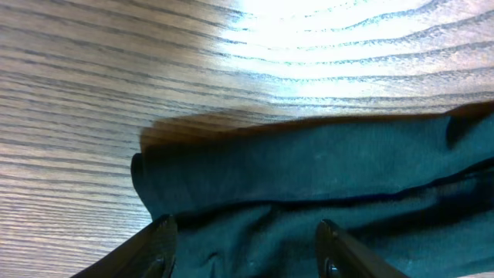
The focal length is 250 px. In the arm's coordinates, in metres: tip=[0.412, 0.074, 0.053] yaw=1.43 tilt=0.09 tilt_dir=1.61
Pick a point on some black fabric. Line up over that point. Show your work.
Black fabric: at (378, 177)
Where the gripper would land: (239, 171)
Offset right in the image ≈ 0.079 m
Offset up in the image ≈ -0.007 m
Image right, in the arm's axes = (cos(yaw), sin(yaw)) = (cos(1.43), sin(1.43)) = (0.140, 0.990)
Image up, in the arm's axes = (-sin(yaw), cos(yaw)) = (-0.990, 0.140)
Move = offset right · image right + offset up · image up = 0.079 · (0.140, 0.990) + (-0.007) · (-0.990, 0.140) = (0.018, 0.077) m
Goal = tip + move = (0.412, 0.074) + (0.018, 0.077) = (0.430, 0.151) m
Distance to move = √(0.018² + 0.077²) = 0.079 m
Already lined up (within 0.02 m)? 0.079 ≥ 0.02, so no
